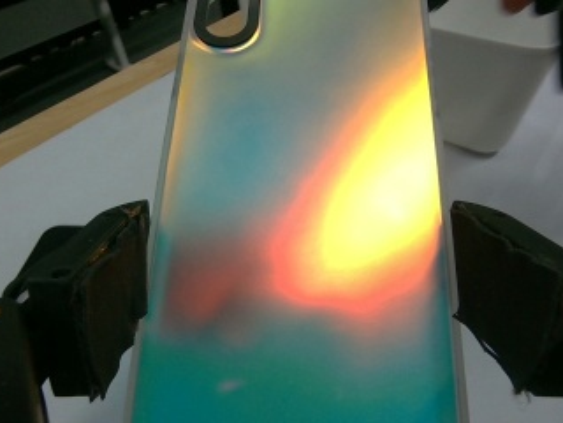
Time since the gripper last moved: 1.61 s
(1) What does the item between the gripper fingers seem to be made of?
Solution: It seems to be made of shiny, translucent plastic.
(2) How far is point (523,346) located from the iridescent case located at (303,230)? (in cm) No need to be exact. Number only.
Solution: 5
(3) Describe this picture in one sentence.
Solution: A shiny, multicoloured phone case or similar flat item stands between two black gripper fingers above a pale surface, with a white container behind it on the right.
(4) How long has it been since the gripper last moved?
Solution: It has been 1.61 s since the gripper last moved.
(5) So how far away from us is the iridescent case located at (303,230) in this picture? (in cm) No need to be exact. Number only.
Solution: 8
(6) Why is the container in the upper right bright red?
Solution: It isn't red; the container in the upper right is white or pale grey.
